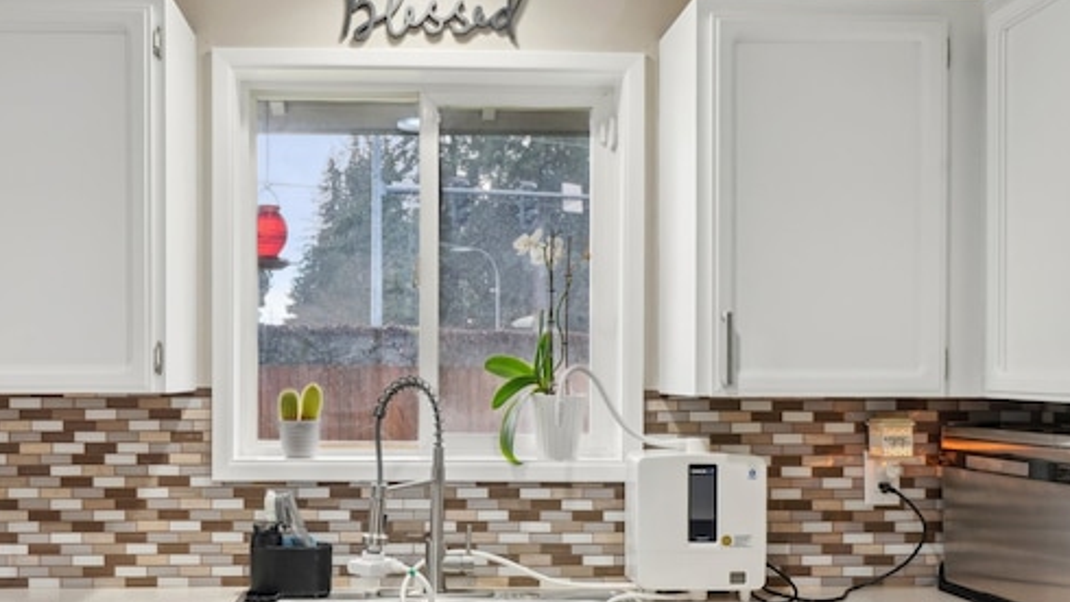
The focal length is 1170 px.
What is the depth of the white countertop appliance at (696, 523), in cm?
245.7
